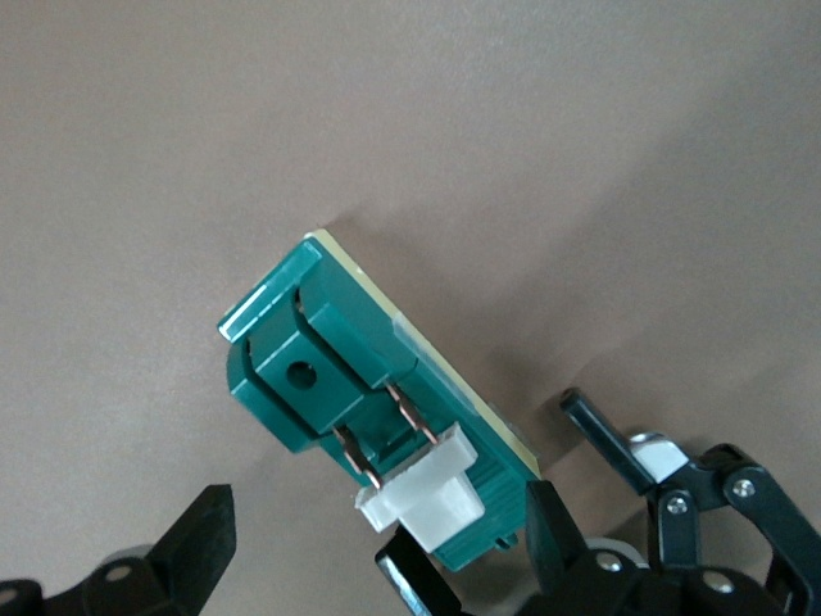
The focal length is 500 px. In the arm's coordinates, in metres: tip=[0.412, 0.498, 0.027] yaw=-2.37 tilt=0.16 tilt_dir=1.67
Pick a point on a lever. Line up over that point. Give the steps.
Lever: pixel (423, 502)
Where the gripper would land: (380, 490)
Gap right in the picture ≈ 0.015 m
Gap up in the picture ≈ 0.007 m (measured in the arm's xy plane; from this camera angle, the point appears below the landing spot)
Picture right, in the arm's axes = (cos(yaw), sin(yaw)) = (cos(-2.37), sin(-2.37)) = (-0.717, -0.697)
Picture up, in the arm's axes = (-sin(yaw), cos(yaw)) = (0.697, -0.717)
Move = gap right · picture right + gap up · picture up = 0.015 · (-0.717, -0.697) + 0.007 · (0.697, -0.717) = (-0.006, -0.015) m
Target = tip + move = (0.412, 0.498) + (-0.006, -0.015) = (0.406, 0.483) m
Distance to move = √((-0.006)² + (-0.015)²) = 0.016 m
Already lined up (within 0.02 m)? 0.016 < 0.02, so yes
